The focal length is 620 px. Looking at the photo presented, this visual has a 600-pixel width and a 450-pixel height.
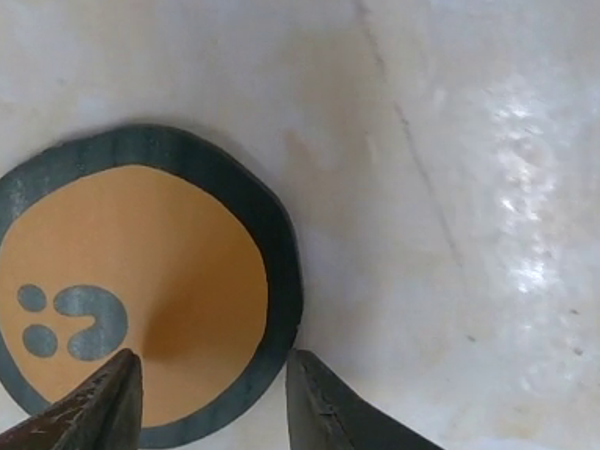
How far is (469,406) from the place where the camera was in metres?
0.149

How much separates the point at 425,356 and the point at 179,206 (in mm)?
67

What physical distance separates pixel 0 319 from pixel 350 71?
105 mm

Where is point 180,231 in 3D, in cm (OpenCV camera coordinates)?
(-2.8, 0.2, 14.0)

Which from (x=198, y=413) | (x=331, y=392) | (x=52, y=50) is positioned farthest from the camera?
(x=198, y=413)

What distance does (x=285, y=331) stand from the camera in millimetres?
146

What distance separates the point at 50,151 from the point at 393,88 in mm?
77

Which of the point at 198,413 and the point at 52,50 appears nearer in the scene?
the point at 52,50

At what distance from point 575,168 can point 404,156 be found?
0.034 meters

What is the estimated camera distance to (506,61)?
4.99 inches

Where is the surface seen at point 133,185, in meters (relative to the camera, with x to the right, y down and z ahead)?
(-0.038, -0.009, 0.138)

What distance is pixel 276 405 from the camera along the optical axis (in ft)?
0.506

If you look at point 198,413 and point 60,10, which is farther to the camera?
point 198,413

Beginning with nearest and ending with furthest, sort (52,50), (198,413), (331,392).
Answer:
(331,392), (52,50), (198,413)

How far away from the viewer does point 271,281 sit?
143 mm

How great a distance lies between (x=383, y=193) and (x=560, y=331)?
0.167 feet

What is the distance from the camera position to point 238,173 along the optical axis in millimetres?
136

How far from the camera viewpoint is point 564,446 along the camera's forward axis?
0.493 ft

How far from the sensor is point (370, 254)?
0.460 feet

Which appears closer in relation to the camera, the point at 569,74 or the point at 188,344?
the point at 569,74

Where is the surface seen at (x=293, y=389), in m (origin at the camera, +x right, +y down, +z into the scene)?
(-0.001, 0.035, 0.127)

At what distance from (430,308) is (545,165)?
0.038 metres

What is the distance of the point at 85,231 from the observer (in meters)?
0.142
